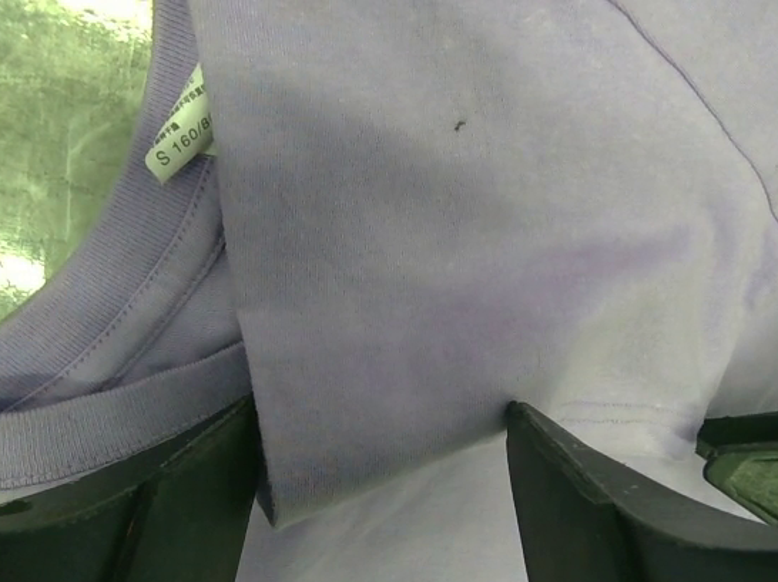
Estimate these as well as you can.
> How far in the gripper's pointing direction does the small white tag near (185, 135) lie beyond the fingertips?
Around 2.7 centimeters.
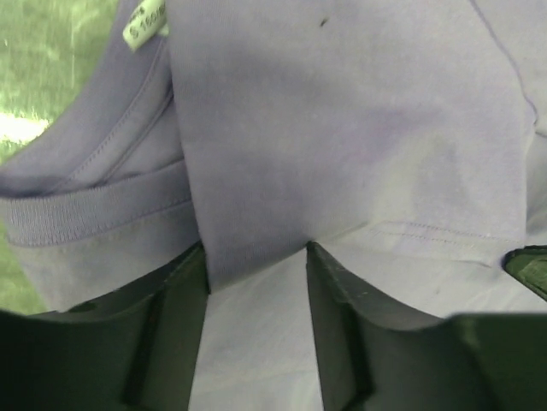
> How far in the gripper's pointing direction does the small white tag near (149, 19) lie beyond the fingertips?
Around 3.4 centimeters.
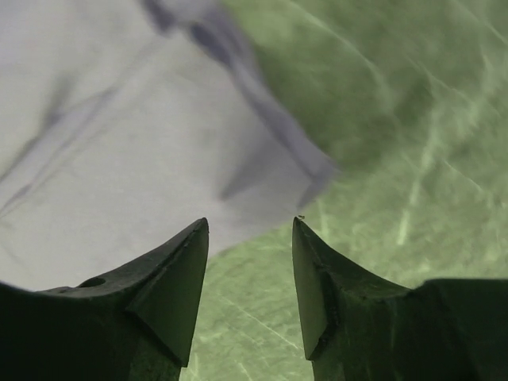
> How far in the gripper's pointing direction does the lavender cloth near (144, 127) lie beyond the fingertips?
Around 4.1 centimeters.
